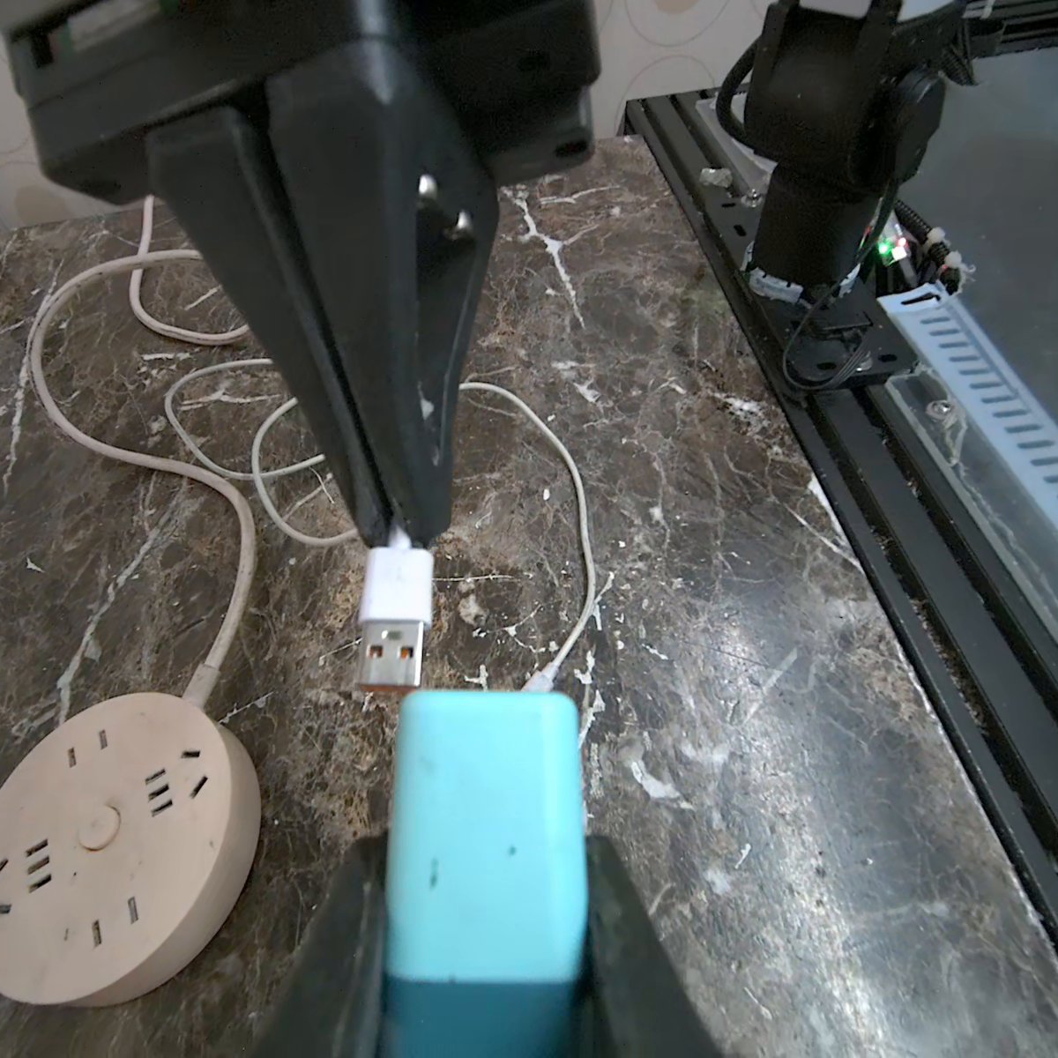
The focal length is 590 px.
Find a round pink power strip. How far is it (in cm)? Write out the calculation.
Pixel: (108, 847)
Edge pixels: (14, 768), (204, 947)
Size in the image = √((204 − 14)² + (947 − 768)²) = 261 px
True size ≈ 10.4 cm
Depth = focal length × true size / size in the image = 590 × 10.4 / 261 = 23.5 cm
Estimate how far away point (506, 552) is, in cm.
31.0
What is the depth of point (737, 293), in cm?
40.9
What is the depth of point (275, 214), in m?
0.10
